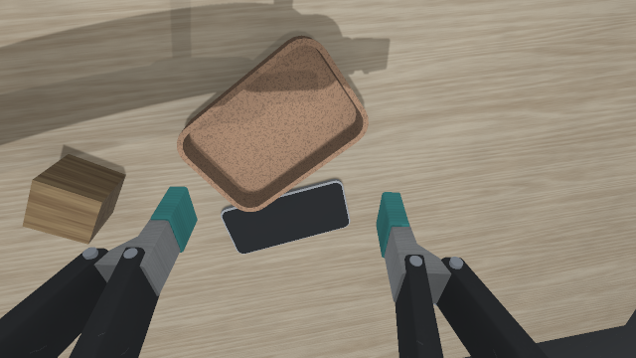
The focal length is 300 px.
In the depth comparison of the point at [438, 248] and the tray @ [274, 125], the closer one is the tray @ [274, 125].
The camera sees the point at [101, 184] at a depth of thirty centimetres.
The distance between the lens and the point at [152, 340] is forty-six centimetres.
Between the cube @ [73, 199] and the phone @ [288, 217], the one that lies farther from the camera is the phone.
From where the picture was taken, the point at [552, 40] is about thirty-two centimetres away.
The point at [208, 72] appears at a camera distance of twenty-nine centimetres.
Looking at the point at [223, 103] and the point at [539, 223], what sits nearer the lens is the point at [223, 103].
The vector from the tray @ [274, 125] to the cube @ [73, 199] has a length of twenty centimetres.
